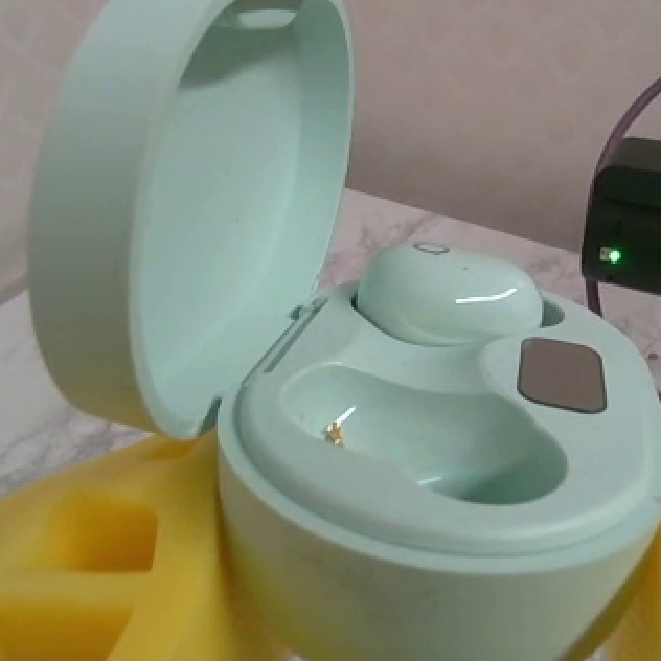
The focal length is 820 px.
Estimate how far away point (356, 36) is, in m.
0.81
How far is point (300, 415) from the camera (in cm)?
7.2
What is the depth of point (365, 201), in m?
0.79
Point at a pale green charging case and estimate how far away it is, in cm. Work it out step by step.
Position in the image: (442, 549)
Opposite edges: (78, 48), (585, 652)
Size in the image = sqrt((585 - 78)^2 + (652 - 48)^2) = 789 px
Actual size: about 5.8 cm
Depth = focal length * actual size / size in the image = 820 * 5.8 / 789 = 6.0 cm
